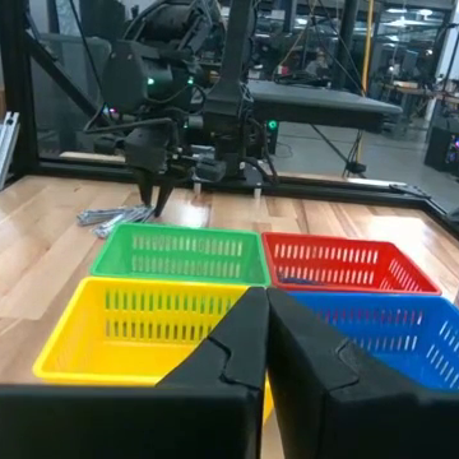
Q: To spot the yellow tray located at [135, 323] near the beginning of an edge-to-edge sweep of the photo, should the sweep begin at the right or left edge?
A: left
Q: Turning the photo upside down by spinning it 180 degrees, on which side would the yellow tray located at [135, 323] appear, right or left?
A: right
